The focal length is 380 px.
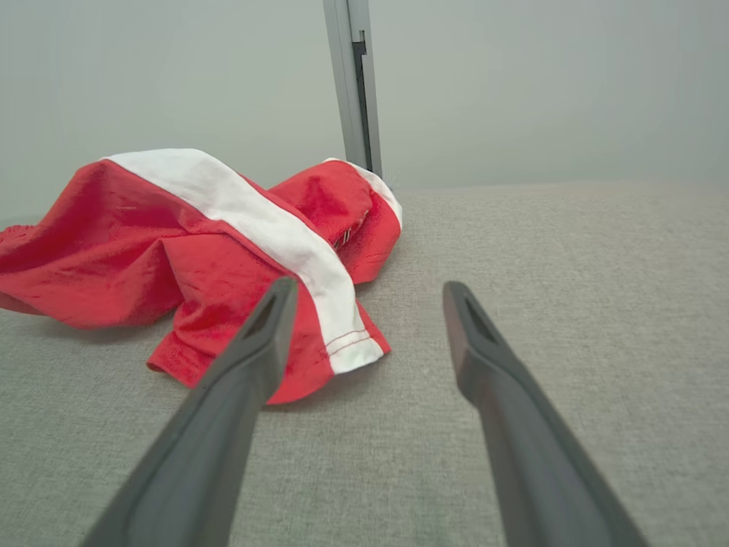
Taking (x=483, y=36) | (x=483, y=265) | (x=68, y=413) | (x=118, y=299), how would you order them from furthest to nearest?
(x=483, y=36) → (x=483, y=265) → (x=118, y=299) → (x=68, y=413)

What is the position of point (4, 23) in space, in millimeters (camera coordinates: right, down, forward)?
(-641, -443, 627)

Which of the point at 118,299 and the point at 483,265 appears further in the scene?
the point at 483,265

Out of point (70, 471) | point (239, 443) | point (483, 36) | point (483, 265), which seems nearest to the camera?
point (239, 443)

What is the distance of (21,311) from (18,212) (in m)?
0.91

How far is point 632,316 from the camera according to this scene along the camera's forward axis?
0.21 meters

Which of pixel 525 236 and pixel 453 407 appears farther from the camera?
pixel 525 236

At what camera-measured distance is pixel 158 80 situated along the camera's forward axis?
65.1 centimetres

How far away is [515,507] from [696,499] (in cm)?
13.8

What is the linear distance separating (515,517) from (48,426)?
243 mm

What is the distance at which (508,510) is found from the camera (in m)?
0.06

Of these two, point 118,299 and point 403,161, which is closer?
point 118,299

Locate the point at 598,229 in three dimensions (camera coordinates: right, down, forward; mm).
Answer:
(188, -36, 293)

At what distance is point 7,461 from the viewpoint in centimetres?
18.6

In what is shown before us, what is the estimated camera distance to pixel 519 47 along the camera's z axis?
0.55 metres

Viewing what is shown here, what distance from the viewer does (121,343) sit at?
9.49 inches

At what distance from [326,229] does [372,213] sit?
0.134 feet

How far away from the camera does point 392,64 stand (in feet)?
1.93

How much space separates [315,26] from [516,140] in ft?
1.23

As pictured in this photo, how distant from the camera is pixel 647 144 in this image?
59.5 cm

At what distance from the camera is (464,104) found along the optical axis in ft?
1.99

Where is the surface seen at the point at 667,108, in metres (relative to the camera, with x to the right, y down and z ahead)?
(0.478, -0.261, 0.558)

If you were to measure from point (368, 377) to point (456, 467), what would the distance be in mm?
61
